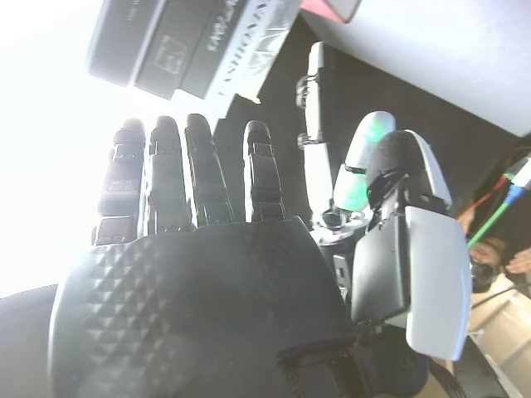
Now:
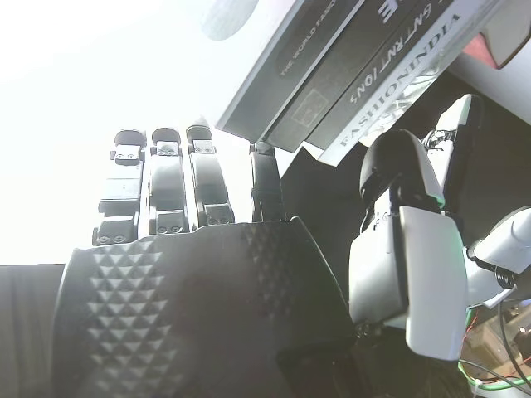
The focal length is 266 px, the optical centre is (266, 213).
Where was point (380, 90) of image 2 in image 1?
[235, 39]
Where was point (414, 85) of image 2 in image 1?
[269, 37]
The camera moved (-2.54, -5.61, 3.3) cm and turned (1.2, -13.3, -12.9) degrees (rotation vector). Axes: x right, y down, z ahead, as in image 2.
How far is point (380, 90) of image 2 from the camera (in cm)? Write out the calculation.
Match in image 1: (235, 39)
Lens distortion: too large to triangulate
Depth ~ 21.0 cm
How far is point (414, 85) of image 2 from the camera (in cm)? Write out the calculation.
Match in image 1: (269, 37)
Lens distortion: too large to triangulate
Depth ~ 23.6 cm
